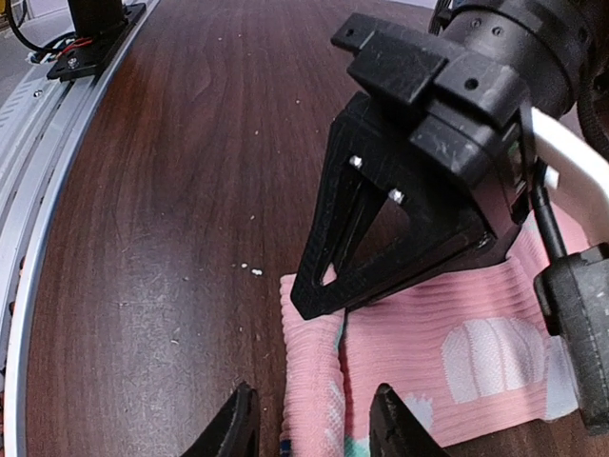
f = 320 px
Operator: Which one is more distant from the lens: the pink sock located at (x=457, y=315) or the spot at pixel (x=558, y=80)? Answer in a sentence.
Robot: The pink sock located at (x=457, y=315) is farther.
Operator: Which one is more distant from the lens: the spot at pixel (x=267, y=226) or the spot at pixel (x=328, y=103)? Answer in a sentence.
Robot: The spot at pixel (x=328, y=103) is farther.
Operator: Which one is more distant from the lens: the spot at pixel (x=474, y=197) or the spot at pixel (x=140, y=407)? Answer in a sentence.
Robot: The spot at pixel (x=140, y=407) is farther.
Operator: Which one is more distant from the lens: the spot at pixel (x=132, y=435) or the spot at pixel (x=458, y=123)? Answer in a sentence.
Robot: The spot at pixel (x=132, y=435) is farther.
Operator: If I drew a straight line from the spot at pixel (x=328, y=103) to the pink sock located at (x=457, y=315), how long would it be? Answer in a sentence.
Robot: They're about 178mm apart.
